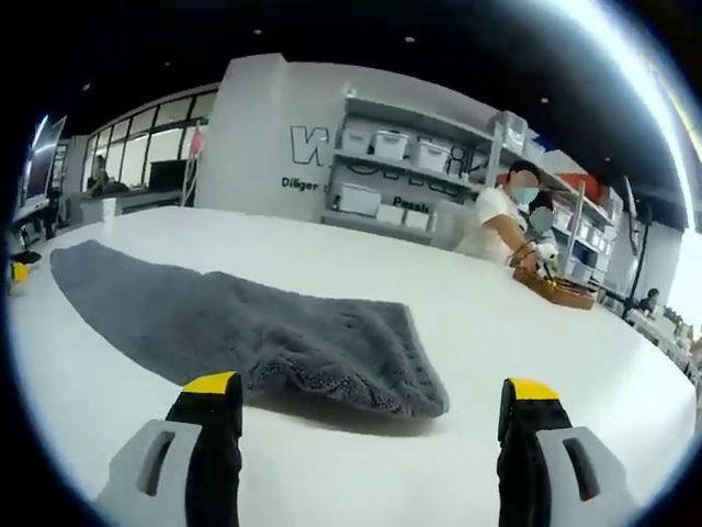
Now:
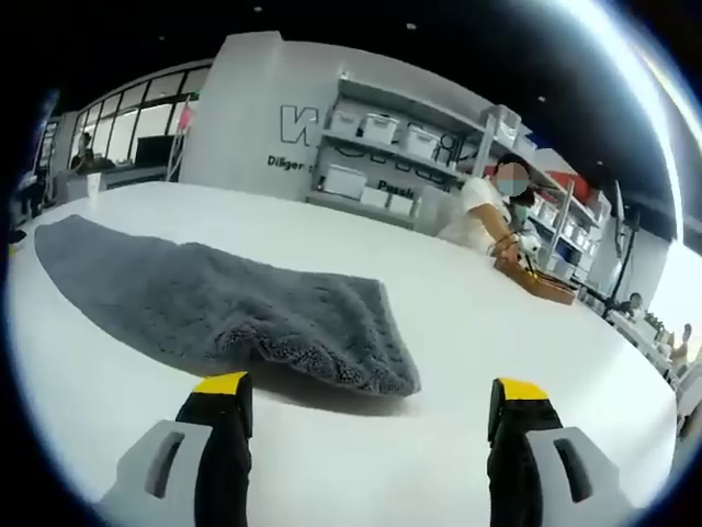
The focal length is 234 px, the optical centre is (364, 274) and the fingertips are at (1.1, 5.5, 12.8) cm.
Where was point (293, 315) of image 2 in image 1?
[323, 344]
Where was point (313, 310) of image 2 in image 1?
[341, 337]
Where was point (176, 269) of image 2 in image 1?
[201, 299]
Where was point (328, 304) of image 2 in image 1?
[353, 329]
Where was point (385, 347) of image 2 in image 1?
[414, 371]
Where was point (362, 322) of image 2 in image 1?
[391, 348]
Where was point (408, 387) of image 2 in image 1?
[438, 408]
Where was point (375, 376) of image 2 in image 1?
[407, 400]
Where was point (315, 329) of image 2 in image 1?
[347, 358]
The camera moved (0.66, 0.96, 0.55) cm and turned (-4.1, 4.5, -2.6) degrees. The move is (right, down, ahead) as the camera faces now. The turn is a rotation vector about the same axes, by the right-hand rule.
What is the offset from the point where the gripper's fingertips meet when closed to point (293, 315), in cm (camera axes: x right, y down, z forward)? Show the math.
Match in image 1: (323, 344)
Lens distortion: too large to triangulate
Depth ≈ 16.4 cm
Right of the camera ≈ -5.2 cm
Down from the camera ≈ 3.0 cm
From the fingertips = (right, down, depth) − fingertips = (-5.2, 3.0, 16.4) − (1.1, 5.5, 12.8) = (-6.3, -2.5, 3.6) cm
If I closed now, would that point be between the fingertips? no
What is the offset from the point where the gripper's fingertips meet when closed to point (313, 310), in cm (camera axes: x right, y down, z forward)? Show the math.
Match in image 1: (341, 337)
Lens distortion: small
With the camera's turn undone = (341, 337) rotated by (4.1, -4.5, 2.6) degrees = (320, 318)
Shift in y = 318 − 310 = 8 px, too small to triangulate
Depth ≈ 19.6 cm
Right of the camera ≈ -4.4 cm
Down from the camera ≈ 3.1 cm
From the fingertips = (right, down, depth) − fingertips = (-4.4, 3.1, 19.6) − (1.1, 5.5, 12.8) = (-5.5, -2.4, 6.8) cm
If I closed now, would that point be between the fingertips? no
